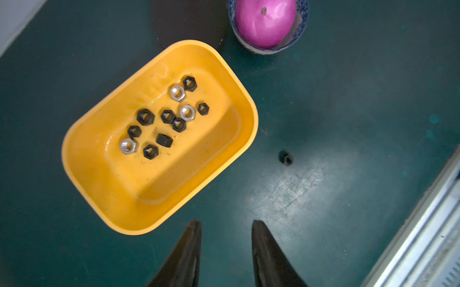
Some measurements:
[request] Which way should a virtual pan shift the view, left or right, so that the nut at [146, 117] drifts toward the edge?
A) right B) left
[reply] A) right
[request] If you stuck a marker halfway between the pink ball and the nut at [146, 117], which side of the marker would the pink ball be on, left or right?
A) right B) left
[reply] A) right
